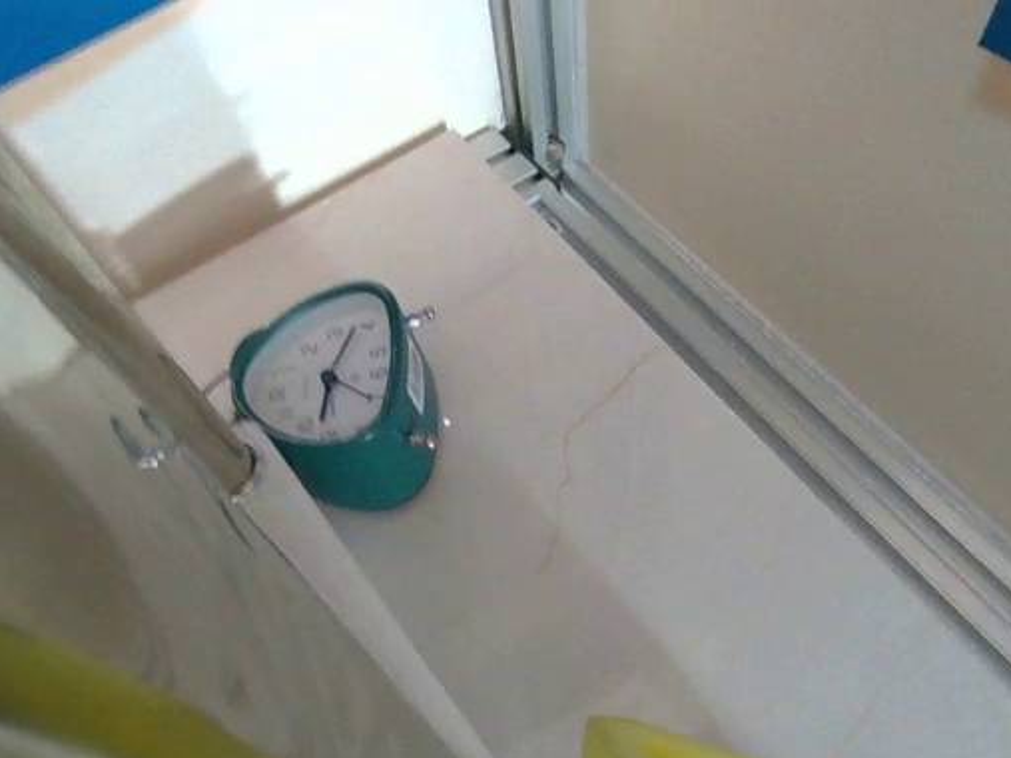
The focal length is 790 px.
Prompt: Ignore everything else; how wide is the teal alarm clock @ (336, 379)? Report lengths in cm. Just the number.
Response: 7.5

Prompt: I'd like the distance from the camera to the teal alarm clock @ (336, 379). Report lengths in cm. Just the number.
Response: 32.0

